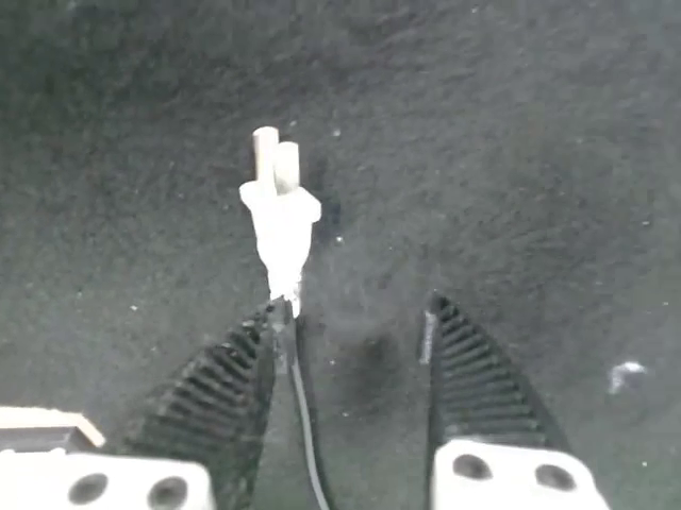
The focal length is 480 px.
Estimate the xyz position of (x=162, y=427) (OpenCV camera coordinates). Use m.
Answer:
(-0.030, 0.031, 0.085)

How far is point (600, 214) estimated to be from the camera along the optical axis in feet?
0.493

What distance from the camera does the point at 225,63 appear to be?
12.5 cm

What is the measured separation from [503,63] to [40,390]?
168 mm

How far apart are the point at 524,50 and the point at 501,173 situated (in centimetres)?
3.4

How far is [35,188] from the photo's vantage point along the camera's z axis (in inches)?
5.17

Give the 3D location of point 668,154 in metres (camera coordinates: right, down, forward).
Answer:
(0.101, -0.028, 0.145)

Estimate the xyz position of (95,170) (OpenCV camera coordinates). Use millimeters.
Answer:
(-65, -21, 131)

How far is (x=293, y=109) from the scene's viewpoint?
13.1cm

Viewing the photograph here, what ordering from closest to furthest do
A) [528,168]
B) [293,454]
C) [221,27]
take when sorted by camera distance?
1. [221,27]
2. [528,168]
3. [293,454]

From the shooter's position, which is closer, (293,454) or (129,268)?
(129,268)

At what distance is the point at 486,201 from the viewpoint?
145 millimetres

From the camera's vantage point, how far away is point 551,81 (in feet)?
0.442

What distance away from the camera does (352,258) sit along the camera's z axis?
14.8 cm

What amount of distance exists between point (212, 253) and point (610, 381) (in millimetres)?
146

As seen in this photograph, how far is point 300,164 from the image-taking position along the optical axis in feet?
0.447

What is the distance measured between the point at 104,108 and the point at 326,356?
9.7 centimetres

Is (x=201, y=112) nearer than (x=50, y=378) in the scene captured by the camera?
Yes

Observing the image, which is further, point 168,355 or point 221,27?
point 168,355

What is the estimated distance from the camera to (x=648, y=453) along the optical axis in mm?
187

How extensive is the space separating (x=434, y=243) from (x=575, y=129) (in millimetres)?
52

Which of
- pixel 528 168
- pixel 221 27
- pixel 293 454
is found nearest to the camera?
pixel 221 27

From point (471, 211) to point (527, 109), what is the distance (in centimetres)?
3.2
